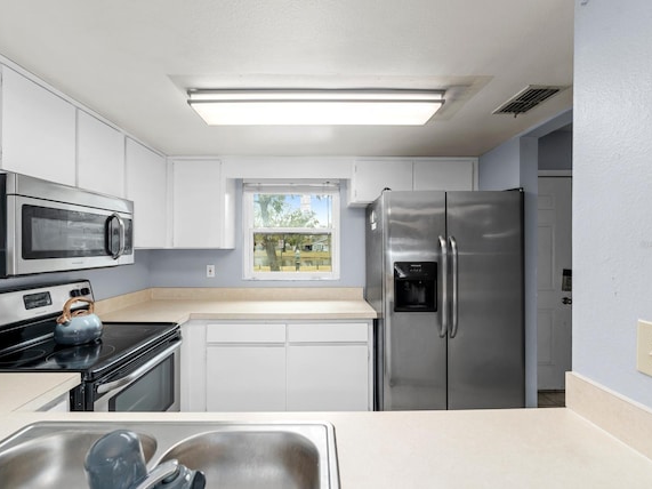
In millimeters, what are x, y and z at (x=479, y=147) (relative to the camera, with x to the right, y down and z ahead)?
(1146, -725, 2819)

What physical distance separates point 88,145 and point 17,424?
1.48 meters

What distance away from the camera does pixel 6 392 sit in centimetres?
120

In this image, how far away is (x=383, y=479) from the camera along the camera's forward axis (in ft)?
2.44

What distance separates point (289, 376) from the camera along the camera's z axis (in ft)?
8.75

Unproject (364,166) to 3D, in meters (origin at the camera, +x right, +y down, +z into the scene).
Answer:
(0.31, -0.64, 3.03)

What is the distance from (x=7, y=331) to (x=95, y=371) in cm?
63

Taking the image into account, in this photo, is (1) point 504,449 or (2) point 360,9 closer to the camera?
(1) point 504,449

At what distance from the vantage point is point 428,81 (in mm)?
1714

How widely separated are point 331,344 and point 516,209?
155 centimetres

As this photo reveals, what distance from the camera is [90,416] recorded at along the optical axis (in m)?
1.01

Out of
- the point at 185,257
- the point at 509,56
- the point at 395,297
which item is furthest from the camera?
the point at 185,257

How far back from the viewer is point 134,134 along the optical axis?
2433 millimetres

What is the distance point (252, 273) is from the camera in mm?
3374

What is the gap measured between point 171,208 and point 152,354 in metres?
1.39

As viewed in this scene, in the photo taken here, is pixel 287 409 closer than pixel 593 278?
No

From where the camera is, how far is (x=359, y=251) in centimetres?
338

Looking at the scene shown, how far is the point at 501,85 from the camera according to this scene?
1.75 meters

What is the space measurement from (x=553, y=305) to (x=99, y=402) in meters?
3.40

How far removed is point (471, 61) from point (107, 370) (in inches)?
77.6

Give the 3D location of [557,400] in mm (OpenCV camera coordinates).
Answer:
(1972, 1328, 3214)

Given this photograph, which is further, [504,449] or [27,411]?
[27,411]

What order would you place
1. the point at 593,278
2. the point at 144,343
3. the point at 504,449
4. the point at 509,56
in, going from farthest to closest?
1. the point at 144,343
2. the point at 509,56
3. the point at 593,278
4. the point at 504,449
